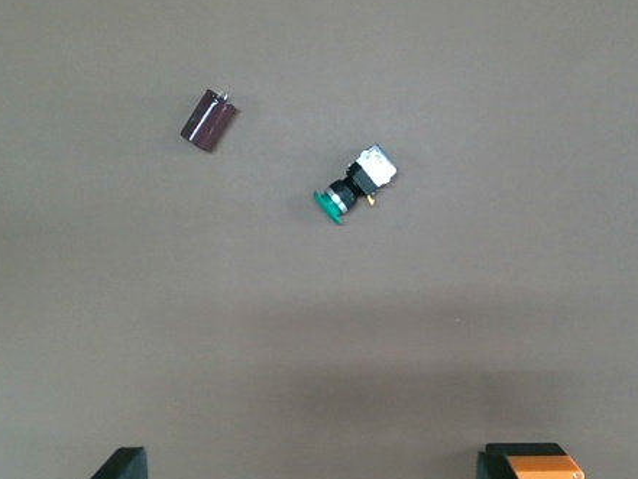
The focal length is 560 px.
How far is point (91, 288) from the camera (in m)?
0.56
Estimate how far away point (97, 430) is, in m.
0.57
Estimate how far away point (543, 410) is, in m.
0.57
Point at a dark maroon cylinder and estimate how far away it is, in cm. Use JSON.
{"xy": [213, 113], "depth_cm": 52.4}
